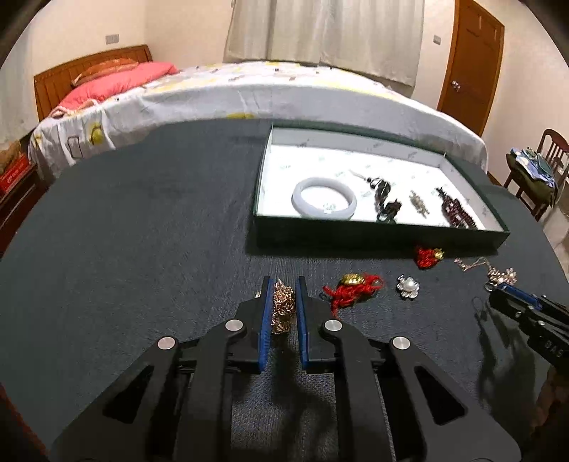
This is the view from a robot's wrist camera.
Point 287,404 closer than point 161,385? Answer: No.
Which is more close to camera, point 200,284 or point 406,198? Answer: Point 200,284.
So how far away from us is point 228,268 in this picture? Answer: 0.167 meters.
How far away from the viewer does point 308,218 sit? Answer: 0.161 meters.
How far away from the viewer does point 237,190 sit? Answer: 0.239 meters.
